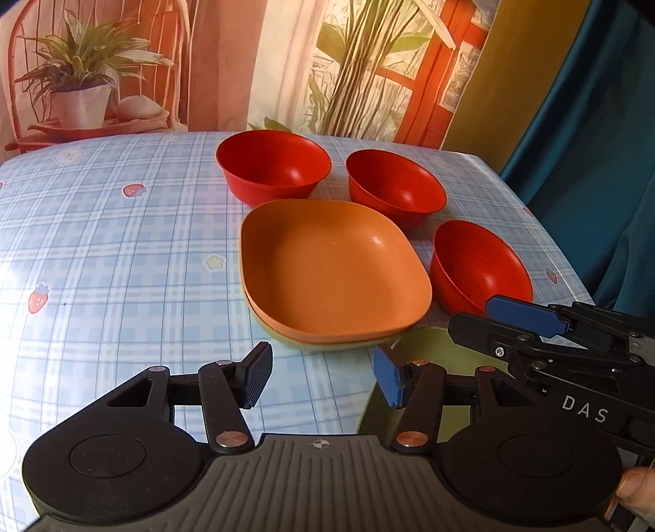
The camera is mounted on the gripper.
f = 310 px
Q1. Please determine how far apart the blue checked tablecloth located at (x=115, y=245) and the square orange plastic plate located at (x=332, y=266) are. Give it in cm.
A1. The estimated distance from the square orange plastic plate located at (x=332, y=266) to the blue checked tablecloth located at (x=115, y=245) is 19.1 cm.

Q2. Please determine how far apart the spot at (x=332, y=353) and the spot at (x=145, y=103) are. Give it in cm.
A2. The estimated distance from the spot at (x=145, y=103) to the spot at (x=332, y=353) is 48.4 cm.

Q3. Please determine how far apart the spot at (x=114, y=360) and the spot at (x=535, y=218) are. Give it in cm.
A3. The estimated distance from the spot at (x=535, y=218) to the spot at (x=114, y=360) is 59.6 cm.

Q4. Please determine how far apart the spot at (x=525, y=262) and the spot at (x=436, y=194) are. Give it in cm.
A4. The estimated distance from the spot at (x=436, y=194) to the spot at (x=525, y=262) is 17.1 cm.

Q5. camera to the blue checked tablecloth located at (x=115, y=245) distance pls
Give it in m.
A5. Relative to the camera, the blue checked tablecloth located at (x=115, y=245) sits at a depth of 0.222 m.

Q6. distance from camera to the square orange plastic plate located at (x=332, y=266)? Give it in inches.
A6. Seen from the camera, the square orange plastic plate located at (x=332, y=266) lies at a depth of 10.2 in.

